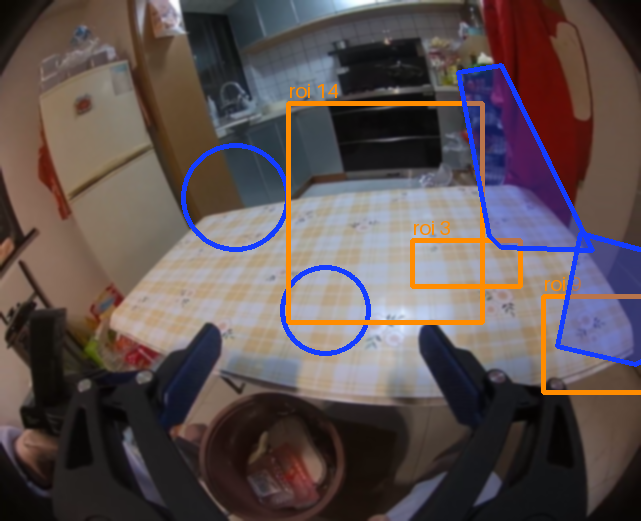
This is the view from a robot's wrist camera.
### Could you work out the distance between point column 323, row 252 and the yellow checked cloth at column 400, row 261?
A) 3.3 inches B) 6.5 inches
B)

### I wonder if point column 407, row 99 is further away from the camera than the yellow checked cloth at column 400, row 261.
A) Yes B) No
A)

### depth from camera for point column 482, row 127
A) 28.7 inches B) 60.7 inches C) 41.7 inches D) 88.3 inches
C)

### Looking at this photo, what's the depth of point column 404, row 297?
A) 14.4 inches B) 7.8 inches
A)

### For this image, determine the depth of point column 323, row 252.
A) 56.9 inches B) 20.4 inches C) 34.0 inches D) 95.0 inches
B)

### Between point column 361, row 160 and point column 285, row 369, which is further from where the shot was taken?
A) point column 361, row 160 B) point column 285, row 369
A)

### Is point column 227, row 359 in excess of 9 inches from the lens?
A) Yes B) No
A)

